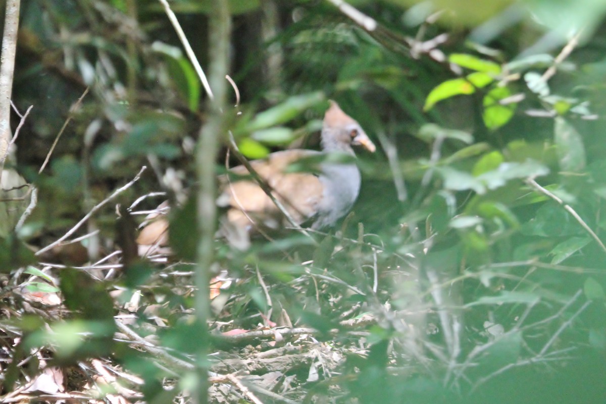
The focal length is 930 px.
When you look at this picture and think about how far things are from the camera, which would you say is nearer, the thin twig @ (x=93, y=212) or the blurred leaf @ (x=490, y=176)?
blurred leaf

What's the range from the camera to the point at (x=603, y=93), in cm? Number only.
108.2

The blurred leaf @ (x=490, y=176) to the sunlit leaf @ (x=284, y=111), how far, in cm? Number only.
24.3

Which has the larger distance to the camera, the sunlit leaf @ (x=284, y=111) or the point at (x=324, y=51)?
point at (x=324, y=51)

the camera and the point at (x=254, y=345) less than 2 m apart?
yes

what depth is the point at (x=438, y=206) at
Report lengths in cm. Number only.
110.7

